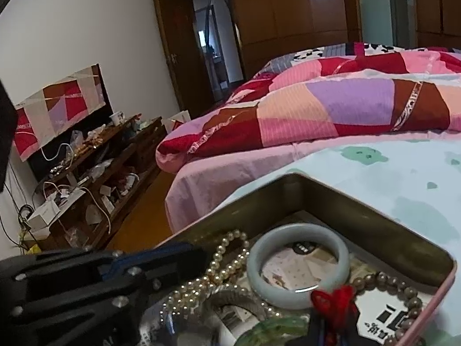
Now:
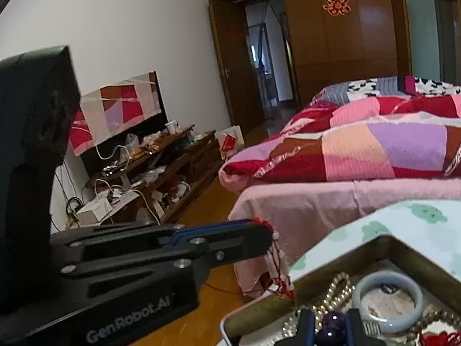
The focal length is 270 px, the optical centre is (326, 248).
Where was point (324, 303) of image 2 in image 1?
[208, 273]
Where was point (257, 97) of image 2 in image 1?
[205, 81]
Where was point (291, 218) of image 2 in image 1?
[227, 191]
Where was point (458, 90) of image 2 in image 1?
[410, 50]
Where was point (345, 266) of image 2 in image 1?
[241, 222]
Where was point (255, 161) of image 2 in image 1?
[189, 136]
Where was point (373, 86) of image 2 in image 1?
[320, 54]
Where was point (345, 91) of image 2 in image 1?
[289, 61]
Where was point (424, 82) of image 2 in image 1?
[374, 47]
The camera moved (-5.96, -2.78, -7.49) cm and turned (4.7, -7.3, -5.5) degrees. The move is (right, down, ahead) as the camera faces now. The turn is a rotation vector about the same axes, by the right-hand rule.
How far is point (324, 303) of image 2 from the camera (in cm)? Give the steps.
Match in image 1: (208, 273)
Lens distortion: too large to triangulate
Depth ≈ 26.1 cm
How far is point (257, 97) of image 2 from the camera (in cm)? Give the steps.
Match in image 1: (205, 81)
Lens distortion: too large to triangulate
Depth ≈ 351.9 cm
